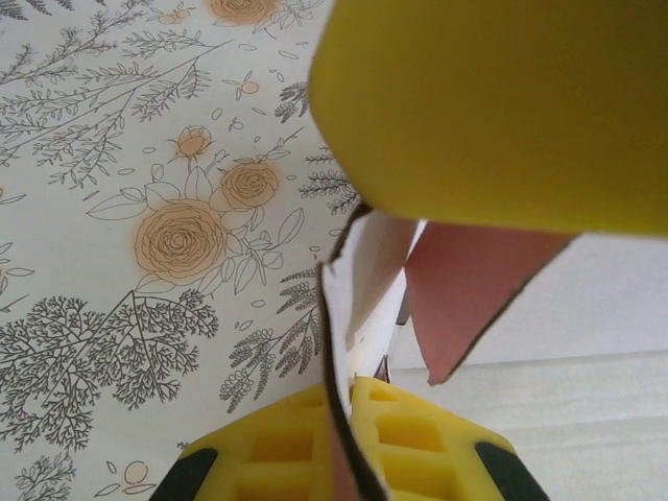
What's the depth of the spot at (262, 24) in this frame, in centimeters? about 25.0 cm
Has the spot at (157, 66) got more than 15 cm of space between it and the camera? yes
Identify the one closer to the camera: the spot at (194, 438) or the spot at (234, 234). the spot at (194, 438)
